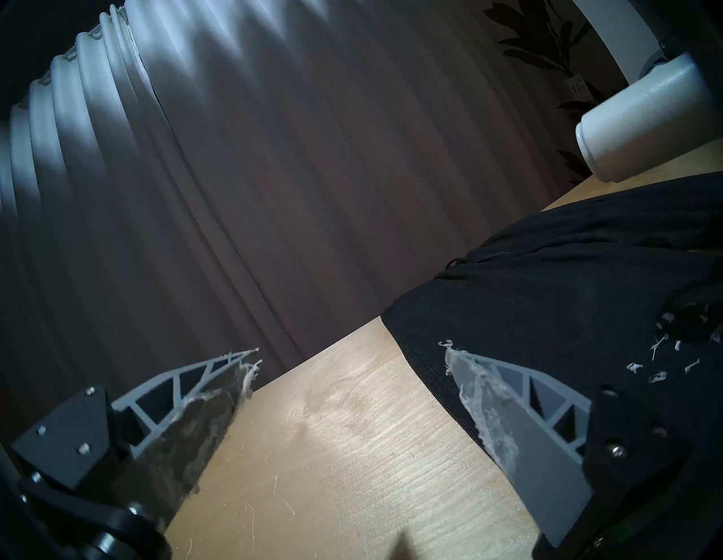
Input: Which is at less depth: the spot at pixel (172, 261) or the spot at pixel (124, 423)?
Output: The spot at pixel (124, 423)
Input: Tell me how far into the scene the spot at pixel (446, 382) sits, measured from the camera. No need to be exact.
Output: 0.24 m
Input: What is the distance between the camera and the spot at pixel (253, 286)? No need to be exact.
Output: 1.11 m
